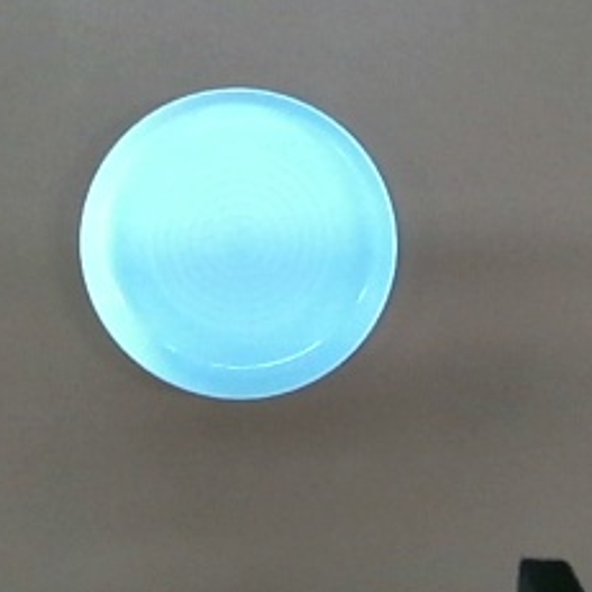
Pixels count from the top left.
Grasp planning: width of the light blue plate?
about 0.184 m

